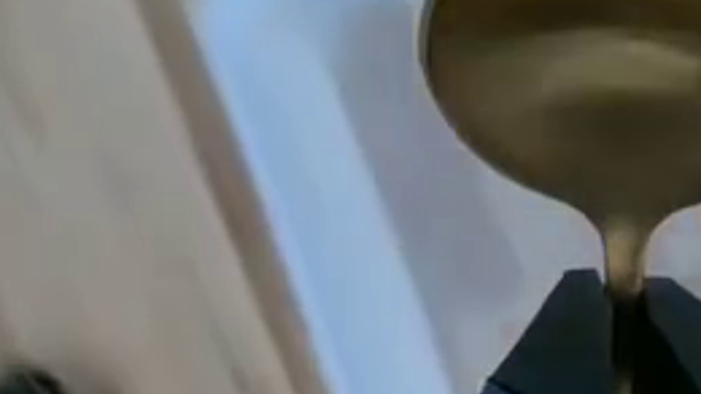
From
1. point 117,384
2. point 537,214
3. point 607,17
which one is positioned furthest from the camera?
point 117,384

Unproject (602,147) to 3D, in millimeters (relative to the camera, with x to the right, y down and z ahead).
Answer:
(28, -6, 95)

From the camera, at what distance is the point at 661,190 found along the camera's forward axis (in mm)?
94

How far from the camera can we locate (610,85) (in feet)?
0.31

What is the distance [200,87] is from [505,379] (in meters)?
0.26

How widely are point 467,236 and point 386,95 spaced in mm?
54

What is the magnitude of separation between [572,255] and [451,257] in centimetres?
4.0

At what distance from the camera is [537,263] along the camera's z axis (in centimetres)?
27.6

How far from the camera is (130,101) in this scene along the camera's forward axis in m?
0.33

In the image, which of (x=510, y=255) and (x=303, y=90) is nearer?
(x=510, y=255)

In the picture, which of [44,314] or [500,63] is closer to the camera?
[500,63]

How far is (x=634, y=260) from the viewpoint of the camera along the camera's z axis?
0.10 m

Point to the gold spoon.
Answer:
(621, 39)

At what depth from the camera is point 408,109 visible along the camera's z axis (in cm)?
29.2

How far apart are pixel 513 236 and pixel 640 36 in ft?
0.63

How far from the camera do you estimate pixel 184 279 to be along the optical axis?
32.2cm

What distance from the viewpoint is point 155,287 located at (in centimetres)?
32.6

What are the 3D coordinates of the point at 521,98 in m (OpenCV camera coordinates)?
(0.019, -0.011, 0.097)
